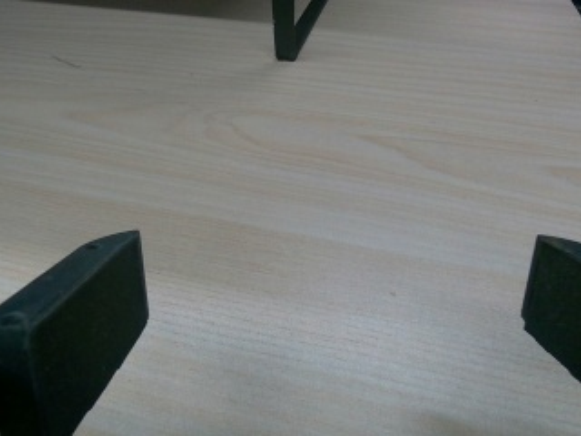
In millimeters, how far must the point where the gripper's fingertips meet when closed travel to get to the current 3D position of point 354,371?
67

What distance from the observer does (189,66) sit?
1.073 feet

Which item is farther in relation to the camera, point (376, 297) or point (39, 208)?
point (39, 208)

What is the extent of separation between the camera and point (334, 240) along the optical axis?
196 mm

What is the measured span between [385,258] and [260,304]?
0.206 feet

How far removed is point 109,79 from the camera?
0.315m

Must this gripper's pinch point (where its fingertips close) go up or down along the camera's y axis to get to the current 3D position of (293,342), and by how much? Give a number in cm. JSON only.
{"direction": "down", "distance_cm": 4.4}

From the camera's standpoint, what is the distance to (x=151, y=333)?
0.164m

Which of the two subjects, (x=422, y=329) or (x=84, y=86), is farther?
(x=84, y=86)

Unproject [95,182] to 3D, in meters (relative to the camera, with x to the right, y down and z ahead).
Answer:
(-0.113, -0.021, 0.230)

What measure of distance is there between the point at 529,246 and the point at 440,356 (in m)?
0.080

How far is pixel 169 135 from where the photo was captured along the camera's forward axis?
260 millimetres

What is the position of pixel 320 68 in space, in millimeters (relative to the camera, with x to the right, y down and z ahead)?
(24, -122, 320)

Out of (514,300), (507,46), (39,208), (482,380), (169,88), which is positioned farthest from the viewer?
(507,46)

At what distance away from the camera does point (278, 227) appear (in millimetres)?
202

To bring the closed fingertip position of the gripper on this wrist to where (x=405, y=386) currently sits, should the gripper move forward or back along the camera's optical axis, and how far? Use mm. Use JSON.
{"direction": "forward", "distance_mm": 34}

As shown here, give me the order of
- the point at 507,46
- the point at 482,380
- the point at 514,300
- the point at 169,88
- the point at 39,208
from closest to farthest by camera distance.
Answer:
the point at 482,380, the point at 514,300, the point at 39,208, the point at 169,88, the point at 507,46

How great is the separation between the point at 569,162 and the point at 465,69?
120 millimetres

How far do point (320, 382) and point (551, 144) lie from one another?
0.210 m

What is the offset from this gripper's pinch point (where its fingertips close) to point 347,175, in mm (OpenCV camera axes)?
(22, -31, 116)

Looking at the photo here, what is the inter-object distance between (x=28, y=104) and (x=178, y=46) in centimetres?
13.3

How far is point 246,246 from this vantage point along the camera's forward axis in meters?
0.195

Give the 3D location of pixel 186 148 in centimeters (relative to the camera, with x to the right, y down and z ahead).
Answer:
(-6.6, -4.4, 25.1)

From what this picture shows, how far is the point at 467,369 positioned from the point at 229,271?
107 mm

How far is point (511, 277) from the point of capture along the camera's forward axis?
17.8 cm

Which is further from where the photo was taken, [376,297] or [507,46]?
[507,46]

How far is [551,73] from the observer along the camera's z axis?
0.305 metres
